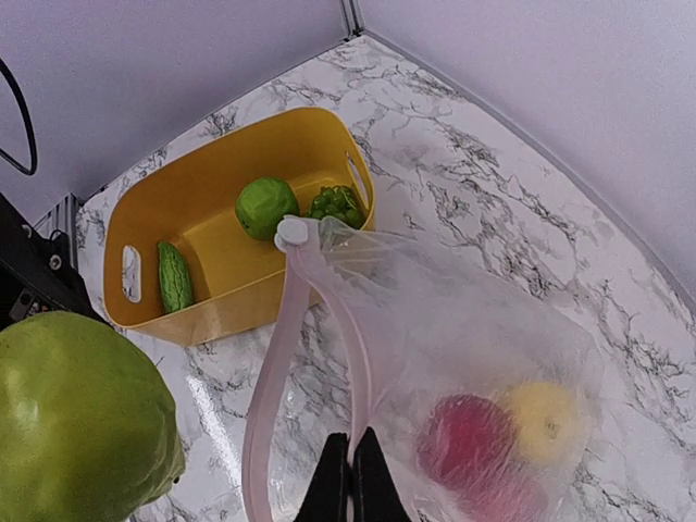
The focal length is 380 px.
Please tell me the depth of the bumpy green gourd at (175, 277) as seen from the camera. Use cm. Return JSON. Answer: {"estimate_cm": 43.6}
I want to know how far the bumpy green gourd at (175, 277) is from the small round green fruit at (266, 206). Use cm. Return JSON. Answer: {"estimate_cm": 14.9}
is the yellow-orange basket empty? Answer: no, it has things in it
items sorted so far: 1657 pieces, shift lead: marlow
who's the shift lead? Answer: the shift lead is marlow.
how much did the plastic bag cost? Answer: i can't tell what the bag cost from a photo.
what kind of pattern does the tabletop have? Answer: it has a marble pattern, with grey veins running over white.
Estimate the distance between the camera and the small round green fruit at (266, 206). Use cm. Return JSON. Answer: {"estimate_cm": 41.8}
